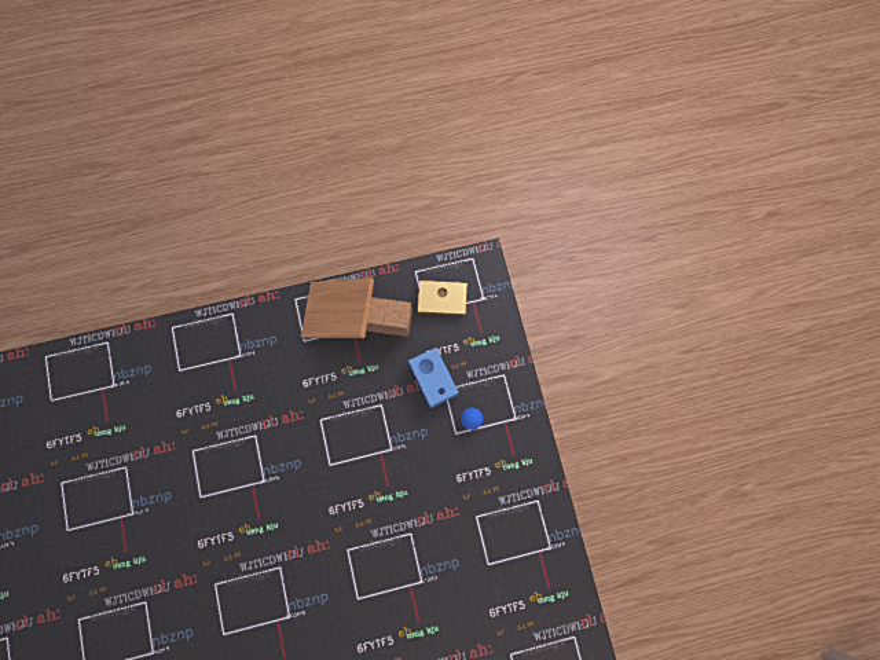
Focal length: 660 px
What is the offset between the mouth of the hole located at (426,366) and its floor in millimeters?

12

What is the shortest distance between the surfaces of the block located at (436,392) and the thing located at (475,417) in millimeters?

28

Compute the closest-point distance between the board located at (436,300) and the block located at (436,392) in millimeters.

62

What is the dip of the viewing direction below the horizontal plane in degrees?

78

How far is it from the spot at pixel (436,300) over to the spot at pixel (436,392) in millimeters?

157

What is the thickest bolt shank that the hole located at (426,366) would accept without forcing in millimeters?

25

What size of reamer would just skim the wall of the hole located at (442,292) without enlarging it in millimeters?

17

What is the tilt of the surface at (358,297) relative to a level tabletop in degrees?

35

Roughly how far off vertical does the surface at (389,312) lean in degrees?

90

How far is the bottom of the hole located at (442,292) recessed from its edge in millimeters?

16

